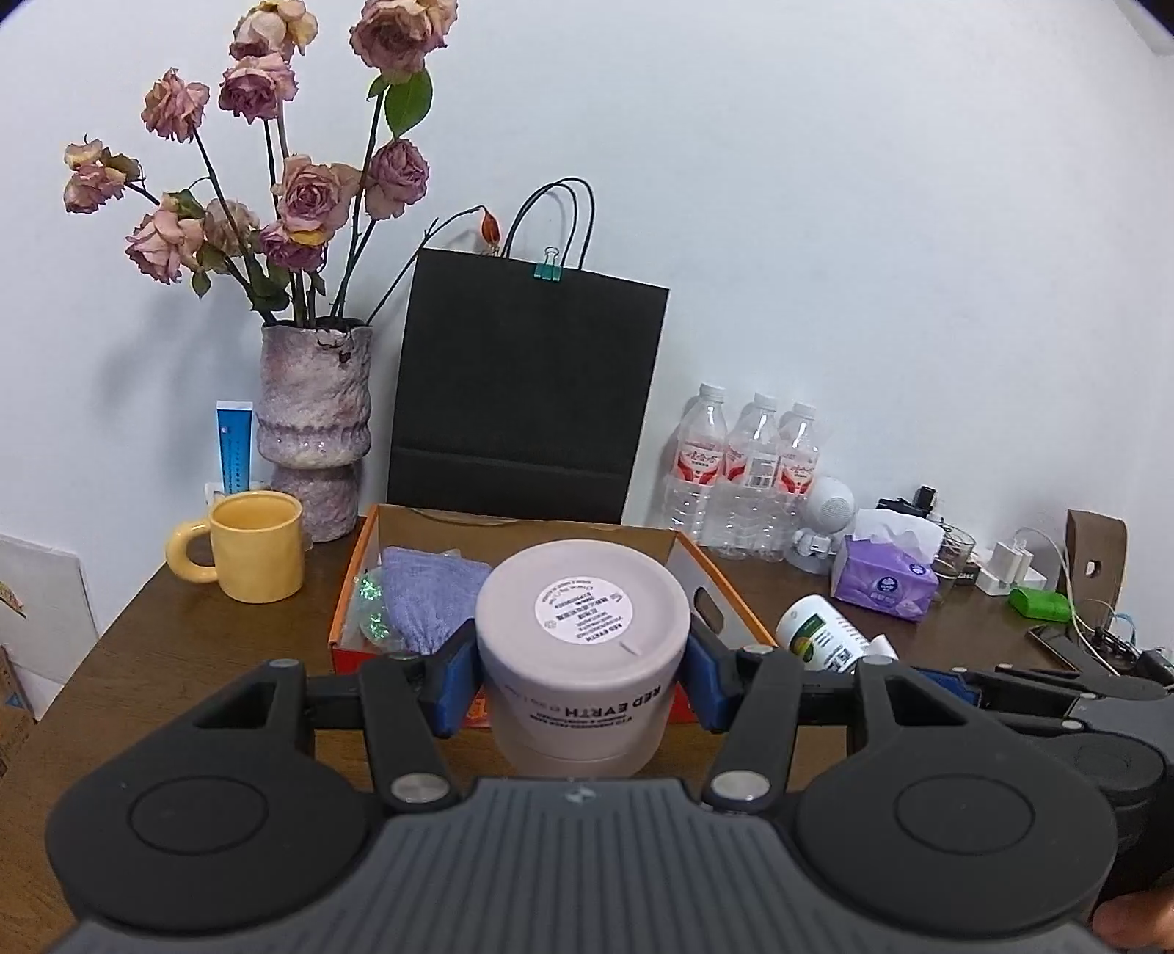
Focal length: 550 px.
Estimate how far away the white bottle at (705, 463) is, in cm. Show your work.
True size ≈ 6.1 cm
Edge pixels: (675, 456), (722, 467)
Size in pixels = sqrt((722 - 675)^2 + (467 - 456)^2) = 48 px
Depth = focal length * true size / size in pixels = 550 * 6.1 / 48 = 69.9 cm
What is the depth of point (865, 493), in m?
0.801
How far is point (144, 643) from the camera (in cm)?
34.4
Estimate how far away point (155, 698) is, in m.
0.298
